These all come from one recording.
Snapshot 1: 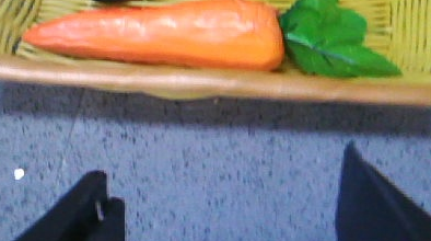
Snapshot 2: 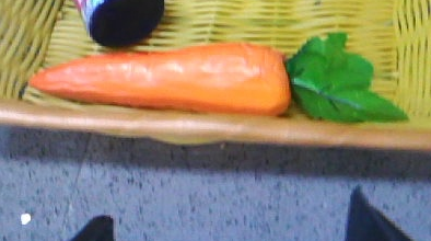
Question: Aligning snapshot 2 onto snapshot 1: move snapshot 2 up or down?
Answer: Up.

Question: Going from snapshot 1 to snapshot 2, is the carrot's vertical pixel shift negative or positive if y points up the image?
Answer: Negative.

